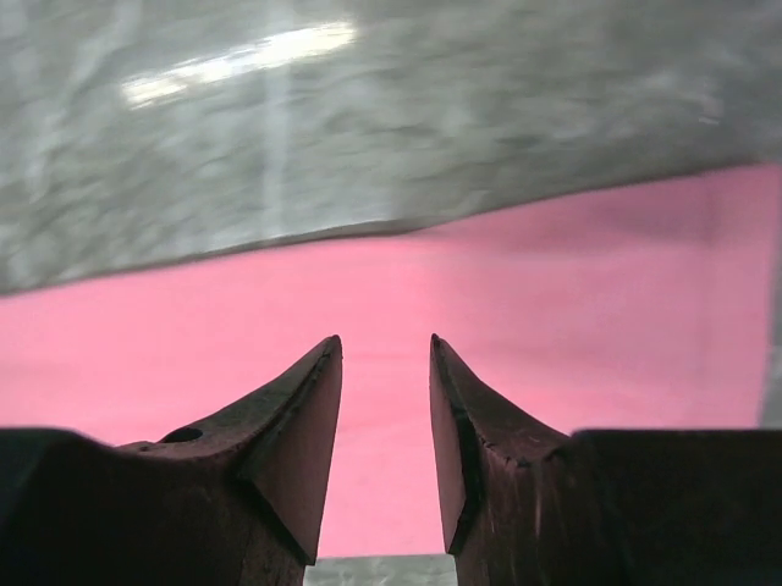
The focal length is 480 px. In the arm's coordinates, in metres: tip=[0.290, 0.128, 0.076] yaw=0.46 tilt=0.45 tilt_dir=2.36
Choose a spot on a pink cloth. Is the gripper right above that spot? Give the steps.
Pink cloth: at (609, 308)
Going straight down, the gripper lands at: (413, 268)
Gap right in the image ≈ 0.083 m
Gap up in the image ≈ -0.014 m
Image right, in the arm's axes = (cos(yaw), sin(yaw)) = (cos(0.46), sin(0.46)) = (0.896, 0.444)
Image up, in the arm's axes = (-sin(yaw), cos(yaw)) = (-0.444, 0.896)
Move = gap right × image right + gap up × image up = 0.083 × (0.896, 0.444) + (-0.014) × (-0.444, 0.896) = (0.081, 0.024) m
New position = tip + move = (0.290, 0.128) + (0.081, 0.024) = (0.371, 0.152) m
Distance to move = √(0.081² + 0.024²) = 0.084 m
Lined up (within 0.02 m)? 0.084 ≥ 0.02, so no
